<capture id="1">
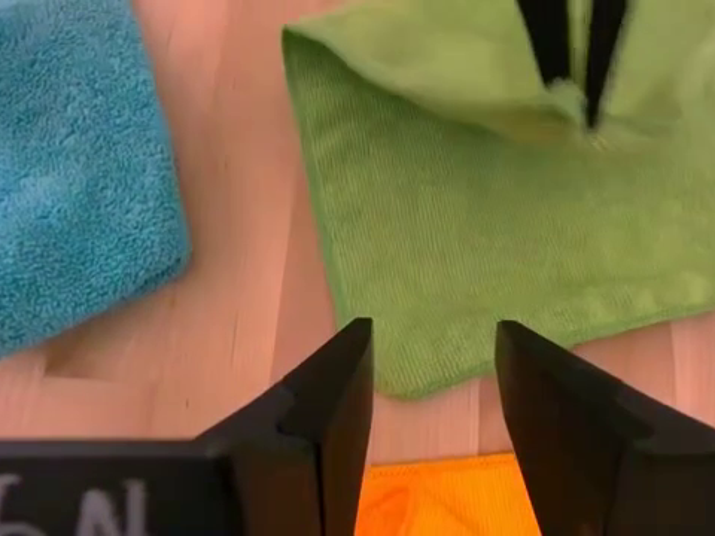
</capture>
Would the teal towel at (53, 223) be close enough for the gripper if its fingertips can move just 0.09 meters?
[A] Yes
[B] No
[B]
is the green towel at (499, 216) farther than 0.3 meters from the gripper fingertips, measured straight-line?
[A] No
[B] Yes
[A]
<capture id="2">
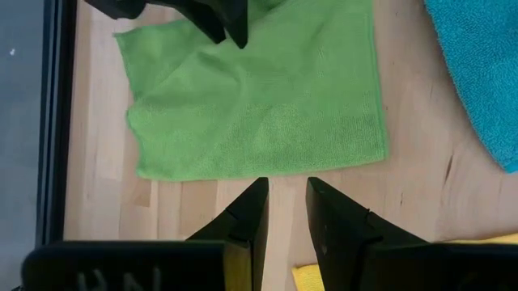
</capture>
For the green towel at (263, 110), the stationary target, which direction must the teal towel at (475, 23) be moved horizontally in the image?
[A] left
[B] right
[A]
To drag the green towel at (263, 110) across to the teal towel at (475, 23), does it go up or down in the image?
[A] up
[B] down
[A]
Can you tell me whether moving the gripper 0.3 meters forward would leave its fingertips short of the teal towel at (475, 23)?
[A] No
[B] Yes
[A]
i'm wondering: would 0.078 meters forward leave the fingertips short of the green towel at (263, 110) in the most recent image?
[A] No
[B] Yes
[B]
